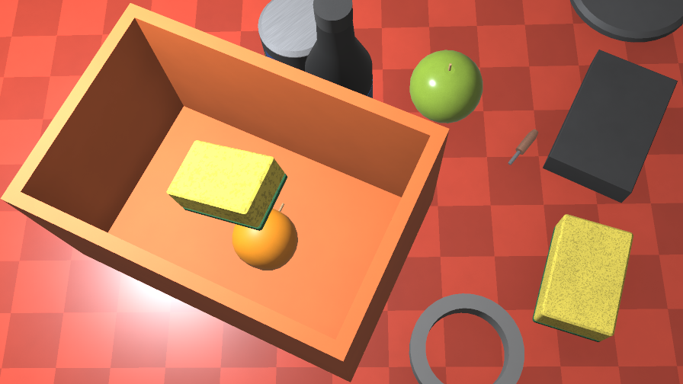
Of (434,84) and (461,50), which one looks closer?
(434,84)

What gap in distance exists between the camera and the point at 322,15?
525mm

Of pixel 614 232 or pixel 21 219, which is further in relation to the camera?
pixel 21 219

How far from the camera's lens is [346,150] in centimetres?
66.4

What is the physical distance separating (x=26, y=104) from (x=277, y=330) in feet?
1.482

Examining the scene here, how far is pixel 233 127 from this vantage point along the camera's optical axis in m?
0.749

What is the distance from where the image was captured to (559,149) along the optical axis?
693 millimetres

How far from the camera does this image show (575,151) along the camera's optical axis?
69.1 cm

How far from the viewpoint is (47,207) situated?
1.793 ft

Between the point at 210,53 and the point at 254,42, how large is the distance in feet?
0.636

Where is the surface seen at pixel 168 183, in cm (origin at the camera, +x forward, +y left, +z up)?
(73.0, 18.2, 0.9)

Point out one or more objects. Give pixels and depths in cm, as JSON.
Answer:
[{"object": "box", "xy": [610, 126], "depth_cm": 69.9}, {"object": "plug", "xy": [524, 145], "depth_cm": 72.0}, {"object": "sponge", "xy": [228, 184], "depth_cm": 63.0}]

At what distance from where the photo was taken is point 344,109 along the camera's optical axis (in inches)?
22.91

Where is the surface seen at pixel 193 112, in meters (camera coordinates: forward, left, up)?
(0.758, 0.161, 0.087)

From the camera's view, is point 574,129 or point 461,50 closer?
point 574,129

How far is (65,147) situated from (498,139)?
0.425m

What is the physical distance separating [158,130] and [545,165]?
0.403 m

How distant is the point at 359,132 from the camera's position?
0.611 meters
